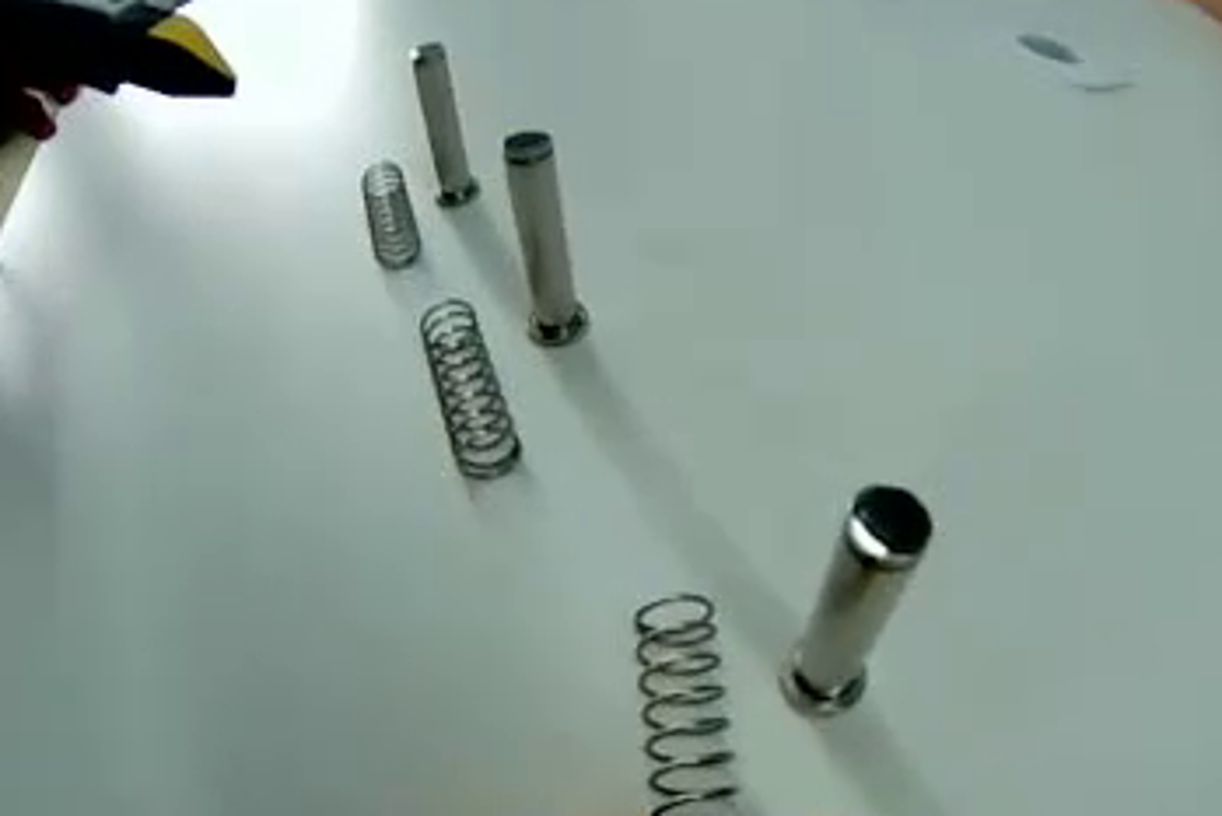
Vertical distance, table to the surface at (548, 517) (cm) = 0.0
